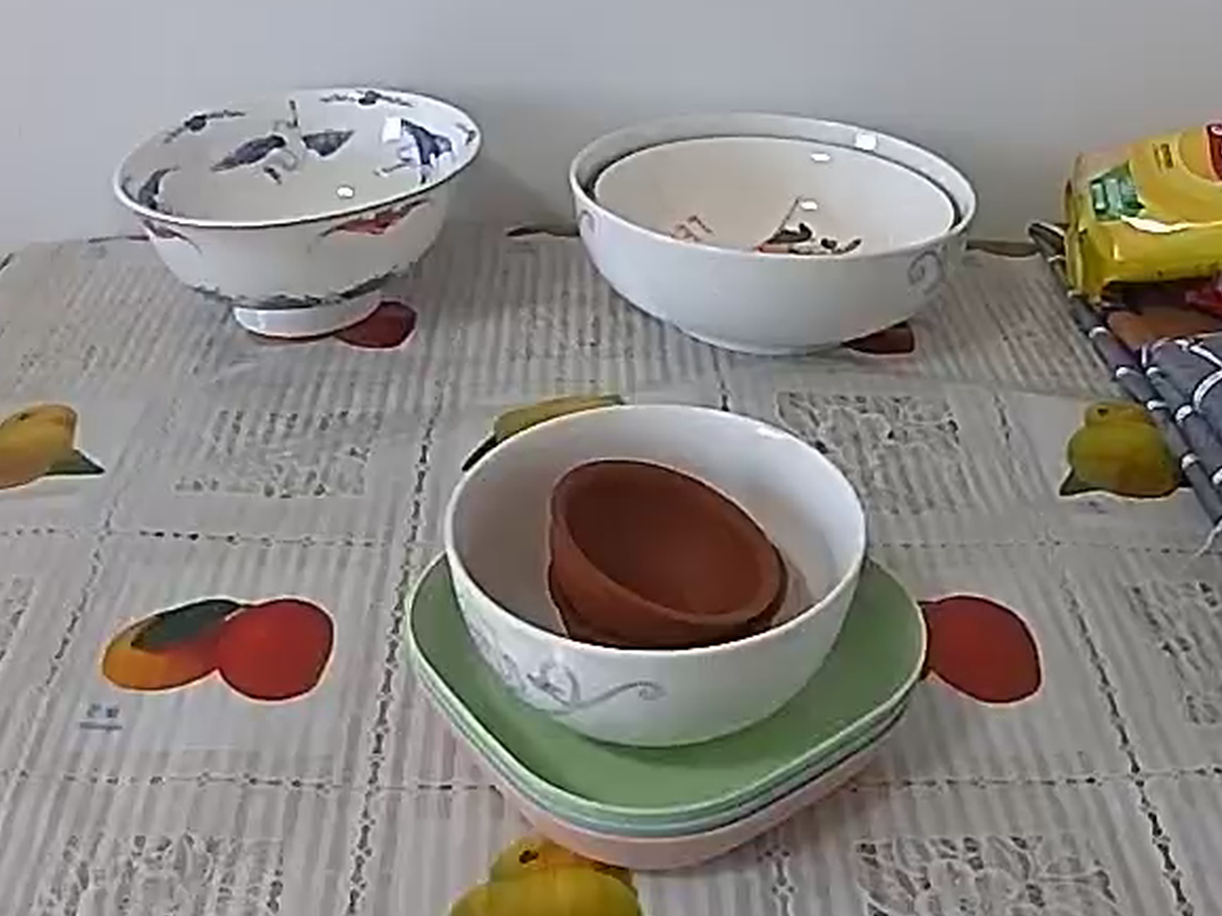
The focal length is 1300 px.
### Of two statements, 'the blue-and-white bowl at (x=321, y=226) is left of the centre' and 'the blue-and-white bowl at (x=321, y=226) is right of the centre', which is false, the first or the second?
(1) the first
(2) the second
(2) the second

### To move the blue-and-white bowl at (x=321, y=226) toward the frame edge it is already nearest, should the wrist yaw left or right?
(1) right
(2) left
(1) right

